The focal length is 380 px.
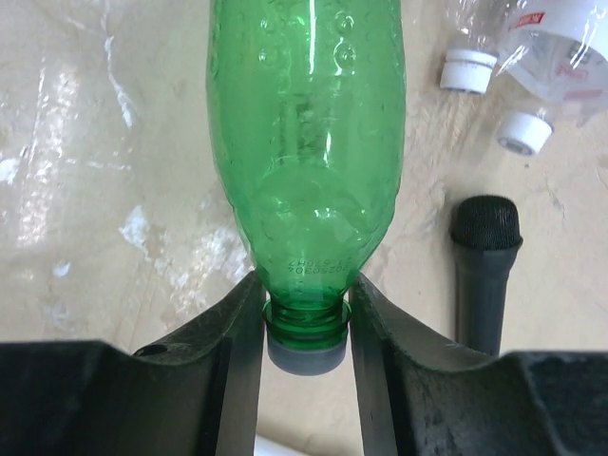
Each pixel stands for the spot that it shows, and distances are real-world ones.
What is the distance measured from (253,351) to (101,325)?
0.17 meters

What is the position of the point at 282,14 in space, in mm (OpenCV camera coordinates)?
(-7, -50, 85)

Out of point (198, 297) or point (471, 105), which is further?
point (471, 105)

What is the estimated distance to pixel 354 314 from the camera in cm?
12.3

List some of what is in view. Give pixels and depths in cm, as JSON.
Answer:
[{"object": "grey cap", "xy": [304, 353], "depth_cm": 12.3}, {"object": "black microphone", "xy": [486, 256], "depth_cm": 26.3}]

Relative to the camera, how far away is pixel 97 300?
0.743ft

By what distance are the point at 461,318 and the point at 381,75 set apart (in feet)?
0.87

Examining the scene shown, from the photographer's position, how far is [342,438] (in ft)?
1.07

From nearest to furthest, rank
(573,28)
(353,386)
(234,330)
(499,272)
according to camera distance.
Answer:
1. (234,330)
2. (573,28)
3. (499,272)
4. (353,386)

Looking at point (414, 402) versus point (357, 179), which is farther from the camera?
point (357, 179)

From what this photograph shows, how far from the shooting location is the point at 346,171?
0.10 meters

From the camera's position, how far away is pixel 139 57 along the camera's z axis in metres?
0.20

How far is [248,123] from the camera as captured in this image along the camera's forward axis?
0.302 ft

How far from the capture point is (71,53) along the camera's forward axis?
189 millimetres

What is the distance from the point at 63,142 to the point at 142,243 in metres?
0.07

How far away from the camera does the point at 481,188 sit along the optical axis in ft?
0.98

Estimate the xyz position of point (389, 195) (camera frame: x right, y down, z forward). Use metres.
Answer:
(0.023, -0.011, 0.110)

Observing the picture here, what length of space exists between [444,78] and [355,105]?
18.3cm
